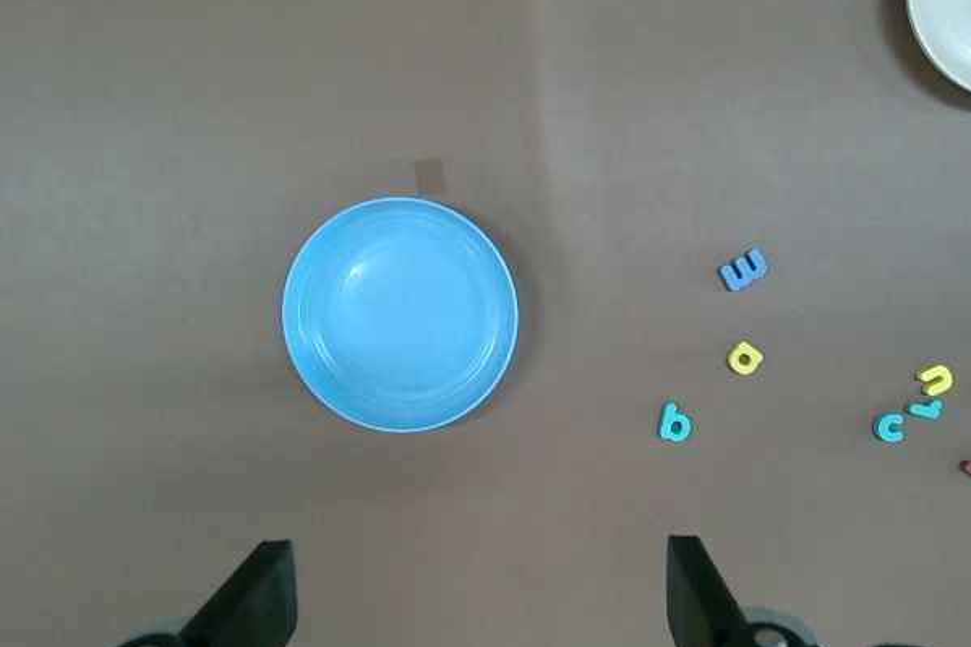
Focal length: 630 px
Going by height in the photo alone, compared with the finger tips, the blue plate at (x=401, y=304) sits higher.
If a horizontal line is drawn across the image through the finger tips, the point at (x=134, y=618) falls below it.
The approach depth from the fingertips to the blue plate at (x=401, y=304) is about 38.5cm.
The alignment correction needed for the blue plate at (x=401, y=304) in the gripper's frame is 9.7cm left and 3.5cm up.
